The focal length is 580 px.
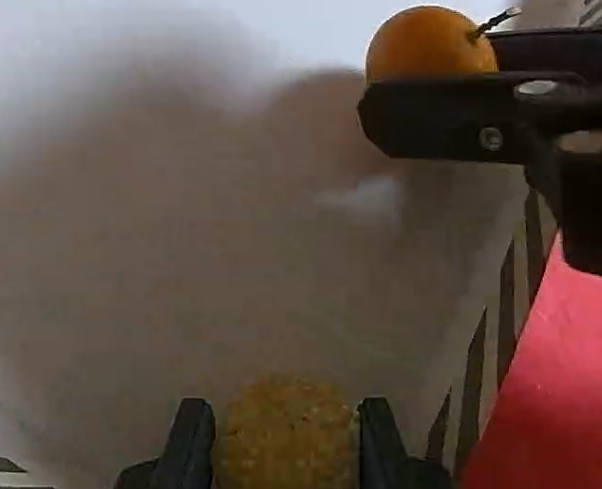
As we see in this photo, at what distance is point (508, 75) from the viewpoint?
10.3 centimetres

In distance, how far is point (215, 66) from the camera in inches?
5.90

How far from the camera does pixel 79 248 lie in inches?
5.11

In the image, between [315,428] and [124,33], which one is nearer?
[315,428]

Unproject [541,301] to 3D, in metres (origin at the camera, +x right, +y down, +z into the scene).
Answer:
(0.071, 0.016, 0.159)

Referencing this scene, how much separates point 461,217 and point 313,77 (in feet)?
0.185

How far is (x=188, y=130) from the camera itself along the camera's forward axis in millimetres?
143

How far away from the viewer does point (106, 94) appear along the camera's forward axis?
0.141 metres

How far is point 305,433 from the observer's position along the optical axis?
0.110 meters

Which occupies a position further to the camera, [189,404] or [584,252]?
[189,404]

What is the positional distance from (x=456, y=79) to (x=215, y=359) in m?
0.082

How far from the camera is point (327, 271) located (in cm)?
14.3

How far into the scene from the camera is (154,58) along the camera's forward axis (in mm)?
146

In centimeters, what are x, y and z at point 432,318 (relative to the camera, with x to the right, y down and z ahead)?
(3.4, 1.9, 14.6)

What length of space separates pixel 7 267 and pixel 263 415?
0.070m

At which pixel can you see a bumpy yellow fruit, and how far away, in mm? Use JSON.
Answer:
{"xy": [286, 456], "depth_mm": 108}

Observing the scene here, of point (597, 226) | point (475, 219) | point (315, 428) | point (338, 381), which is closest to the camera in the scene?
point (597, 226)

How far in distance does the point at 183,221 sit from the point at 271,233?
22 mm
